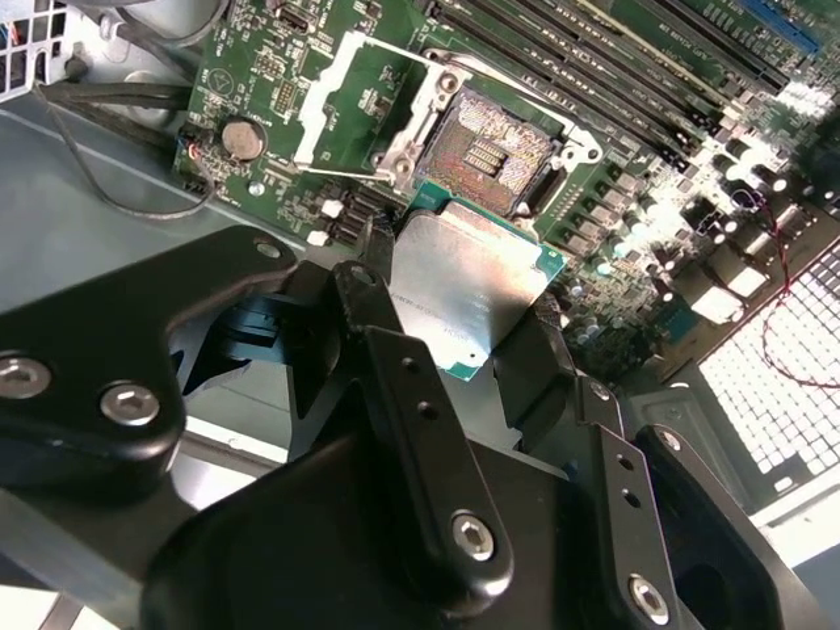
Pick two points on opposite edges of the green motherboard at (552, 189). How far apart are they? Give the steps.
Real size ≈ 31.0 cm
Opposite edges: (218, 189), (813, 189)
Size in the image = 813 - 218 = 595 px
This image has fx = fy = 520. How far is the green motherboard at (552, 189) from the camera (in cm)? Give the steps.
Distance = focal length · real size / size in the image = 520 · 31.0 / 595 = 27.1 cm
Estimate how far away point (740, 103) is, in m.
0.245
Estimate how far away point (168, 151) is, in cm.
28.6
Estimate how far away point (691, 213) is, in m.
0.282
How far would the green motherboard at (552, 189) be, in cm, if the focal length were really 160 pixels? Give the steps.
Distance = focal length · real size / size in the image = 160 · 31.0 / 595 = 8.3 cm
